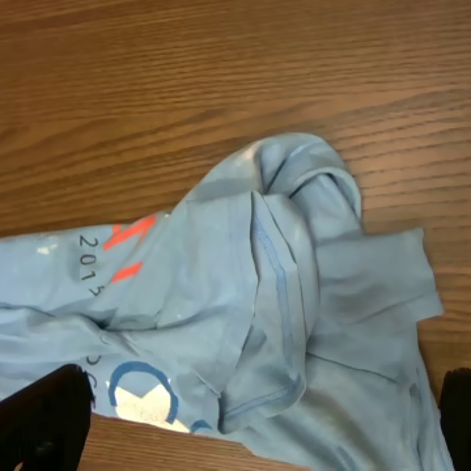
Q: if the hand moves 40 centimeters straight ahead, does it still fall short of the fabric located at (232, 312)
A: No
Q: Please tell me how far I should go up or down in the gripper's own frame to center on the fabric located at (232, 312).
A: Down: 10.1 centimeters
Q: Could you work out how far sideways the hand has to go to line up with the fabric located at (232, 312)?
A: Left: 2.4 centimeters
